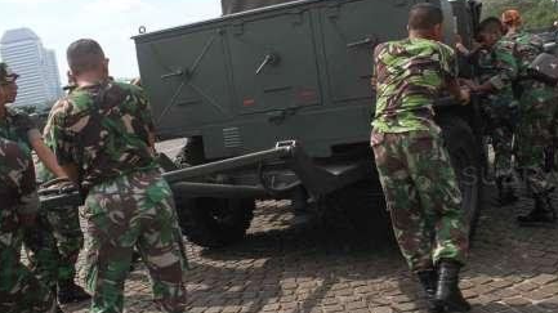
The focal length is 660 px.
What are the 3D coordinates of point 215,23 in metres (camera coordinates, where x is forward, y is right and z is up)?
(4.91, -0.47, 0.98)

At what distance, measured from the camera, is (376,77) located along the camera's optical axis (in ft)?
13.3

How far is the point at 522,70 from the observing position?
535cm

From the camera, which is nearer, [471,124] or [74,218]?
[74,218]

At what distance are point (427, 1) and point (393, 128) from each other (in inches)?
41.5

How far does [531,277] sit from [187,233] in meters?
2.67

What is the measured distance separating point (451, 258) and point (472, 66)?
2849mm

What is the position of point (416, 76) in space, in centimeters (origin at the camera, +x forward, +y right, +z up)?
(384, 78, 45)

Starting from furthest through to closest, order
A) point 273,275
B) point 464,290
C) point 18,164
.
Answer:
point 273,275
point 464,290
point 18,164

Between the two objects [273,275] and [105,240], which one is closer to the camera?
[105,240]

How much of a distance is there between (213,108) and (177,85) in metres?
0.35

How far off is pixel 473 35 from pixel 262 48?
2.83m

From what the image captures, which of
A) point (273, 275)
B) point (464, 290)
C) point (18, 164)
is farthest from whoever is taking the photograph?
point (273, 275)

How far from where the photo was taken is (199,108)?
509 cm

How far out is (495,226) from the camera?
5.48 metres

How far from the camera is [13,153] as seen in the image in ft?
8.52

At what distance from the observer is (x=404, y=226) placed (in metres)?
3.93

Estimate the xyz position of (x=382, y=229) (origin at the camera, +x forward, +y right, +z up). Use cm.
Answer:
(573, 88, -63)

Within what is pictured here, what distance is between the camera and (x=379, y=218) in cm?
614

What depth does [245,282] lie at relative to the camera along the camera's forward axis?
4.75m

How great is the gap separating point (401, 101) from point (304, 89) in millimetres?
1049

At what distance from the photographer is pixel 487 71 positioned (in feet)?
19.3
